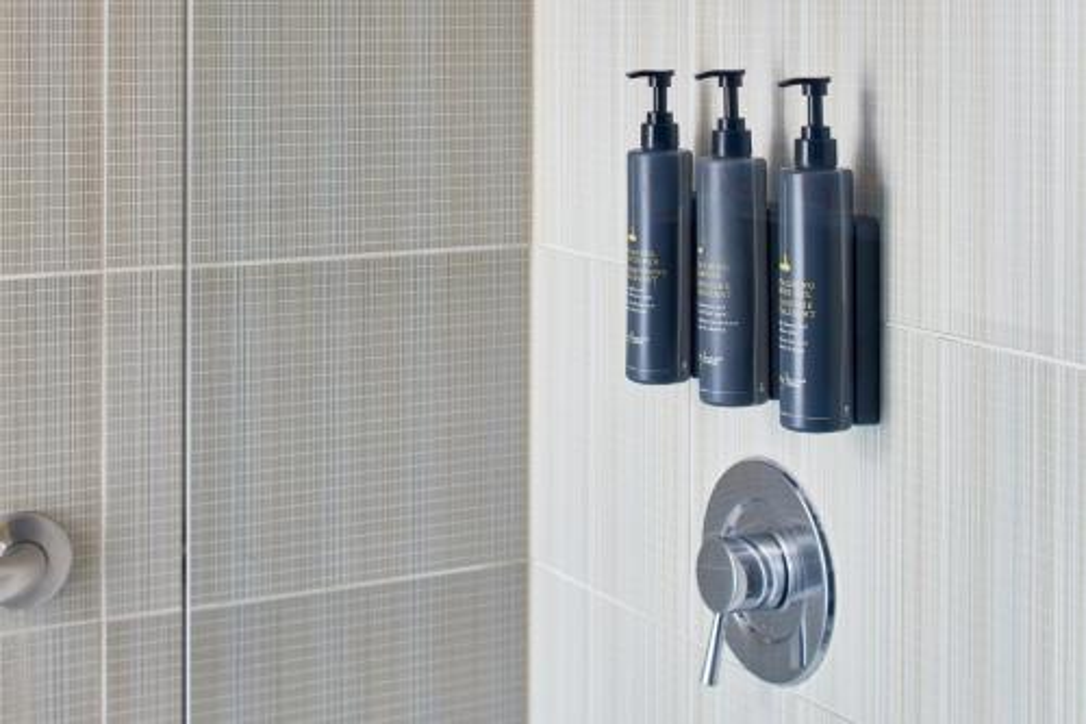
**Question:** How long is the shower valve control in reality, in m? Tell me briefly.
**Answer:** Maybe 0.16 m.

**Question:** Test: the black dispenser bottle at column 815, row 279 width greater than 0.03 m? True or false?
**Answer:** True

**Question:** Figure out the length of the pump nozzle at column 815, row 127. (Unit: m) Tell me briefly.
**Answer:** It's about 0.06 m long.

